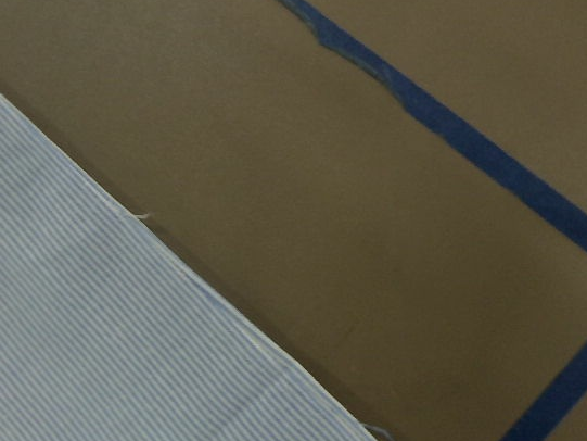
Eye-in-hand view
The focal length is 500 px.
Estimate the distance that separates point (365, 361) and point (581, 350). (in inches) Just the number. 3
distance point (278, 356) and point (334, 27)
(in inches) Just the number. 5
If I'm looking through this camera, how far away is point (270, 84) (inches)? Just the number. 8
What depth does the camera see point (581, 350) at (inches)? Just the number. 7
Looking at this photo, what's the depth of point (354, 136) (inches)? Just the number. 7
